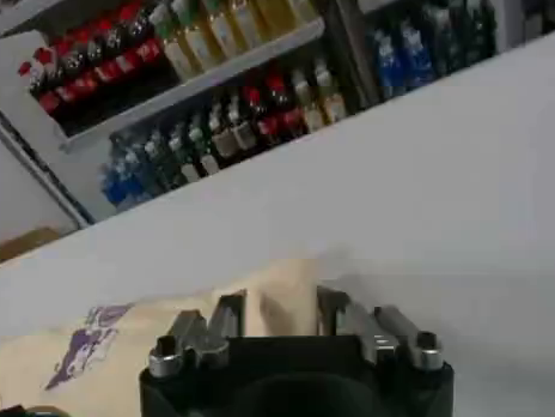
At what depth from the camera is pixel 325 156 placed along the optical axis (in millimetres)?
389

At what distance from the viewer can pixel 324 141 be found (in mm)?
411

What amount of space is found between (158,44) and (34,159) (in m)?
0.512

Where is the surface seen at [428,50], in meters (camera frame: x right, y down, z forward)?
(0.424, -0.440, 1.120)

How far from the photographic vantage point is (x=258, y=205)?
0.373m

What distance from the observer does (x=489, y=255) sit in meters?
0.230

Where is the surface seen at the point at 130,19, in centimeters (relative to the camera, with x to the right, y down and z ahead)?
(-40.1, -51.4, 108.5)

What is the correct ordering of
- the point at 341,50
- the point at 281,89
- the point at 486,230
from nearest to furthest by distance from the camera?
1. the point at 486,230
2. the point at 341,50
3. the point at 281,89

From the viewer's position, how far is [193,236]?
381 mm

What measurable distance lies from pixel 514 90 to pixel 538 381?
0.861ft

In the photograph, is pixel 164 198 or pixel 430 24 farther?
pixel 430 24

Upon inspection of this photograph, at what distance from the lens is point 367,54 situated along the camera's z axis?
40.72 inches

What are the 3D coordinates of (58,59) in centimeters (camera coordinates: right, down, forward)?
(-64.0, -43.3, 114.9)

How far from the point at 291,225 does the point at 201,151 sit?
3.302ft

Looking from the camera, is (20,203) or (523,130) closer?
(523,130)

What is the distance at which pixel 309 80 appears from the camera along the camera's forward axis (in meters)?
1.217

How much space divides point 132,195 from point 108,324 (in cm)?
109.2

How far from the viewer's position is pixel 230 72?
3.658ft

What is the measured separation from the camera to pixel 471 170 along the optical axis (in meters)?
0.290

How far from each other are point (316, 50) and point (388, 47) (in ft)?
0.794

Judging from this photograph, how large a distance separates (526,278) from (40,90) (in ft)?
4.400

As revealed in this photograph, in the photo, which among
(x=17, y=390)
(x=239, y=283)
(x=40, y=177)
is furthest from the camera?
(x=40, y=177)

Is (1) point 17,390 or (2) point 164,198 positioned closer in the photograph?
(1) point 17,390
